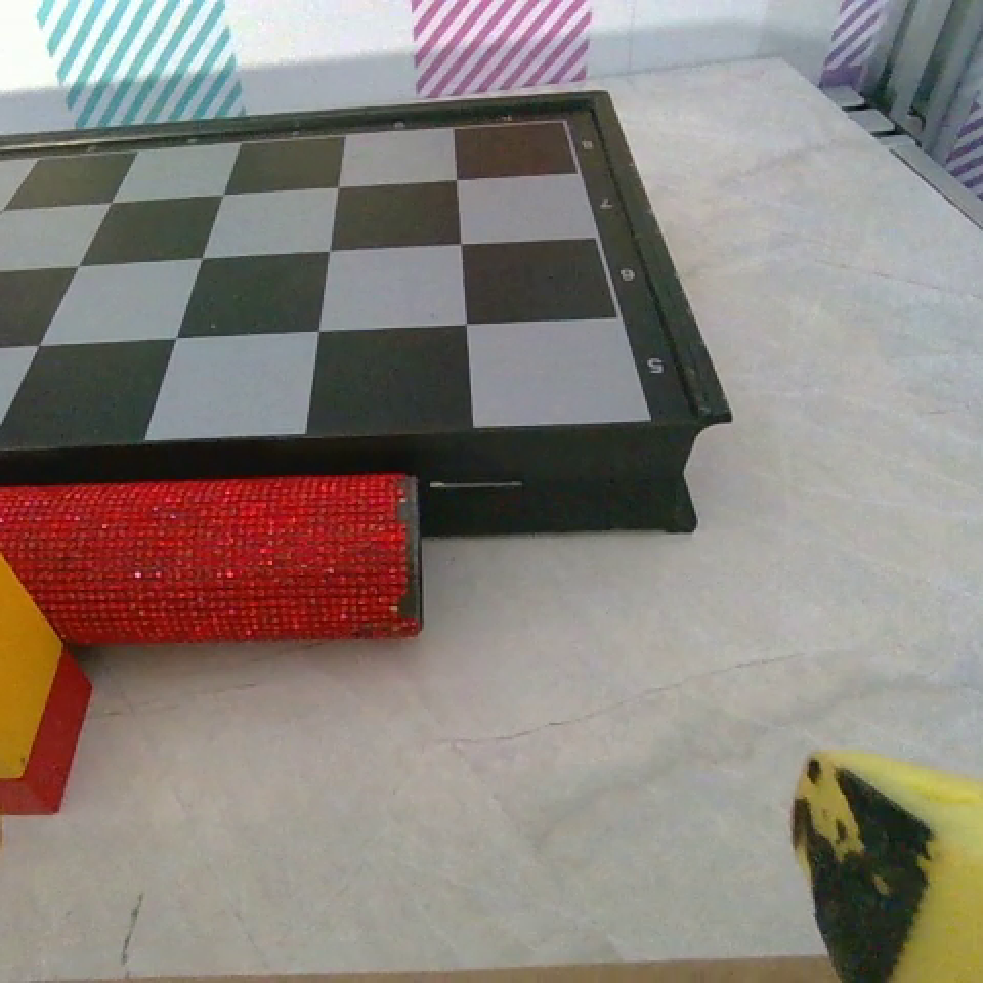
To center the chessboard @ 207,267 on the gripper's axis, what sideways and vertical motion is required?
55 millimeters left and 26 millimeters up
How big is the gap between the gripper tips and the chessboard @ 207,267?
~192 millimeters
